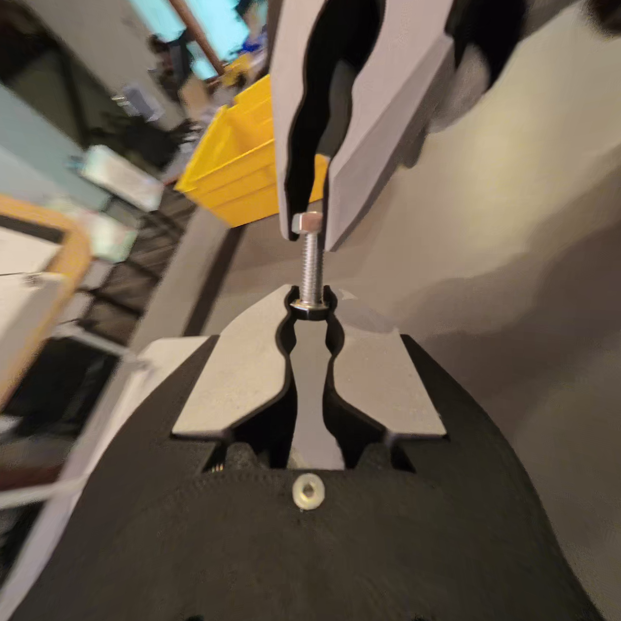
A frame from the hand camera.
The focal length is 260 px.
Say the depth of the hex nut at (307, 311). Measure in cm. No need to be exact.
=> 11 cm.
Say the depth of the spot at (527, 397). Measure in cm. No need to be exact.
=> 17 cm.
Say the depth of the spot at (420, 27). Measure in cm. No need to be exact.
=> 7 cm.
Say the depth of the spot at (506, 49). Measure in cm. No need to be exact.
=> 9 cm.
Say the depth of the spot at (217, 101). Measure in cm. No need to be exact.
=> 264 cm.
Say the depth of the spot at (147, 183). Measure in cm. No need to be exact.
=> 146 cm.
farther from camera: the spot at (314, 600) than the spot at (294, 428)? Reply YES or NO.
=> NO.
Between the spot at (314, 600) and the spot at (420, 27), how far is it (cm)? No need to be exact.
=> 13 cm.
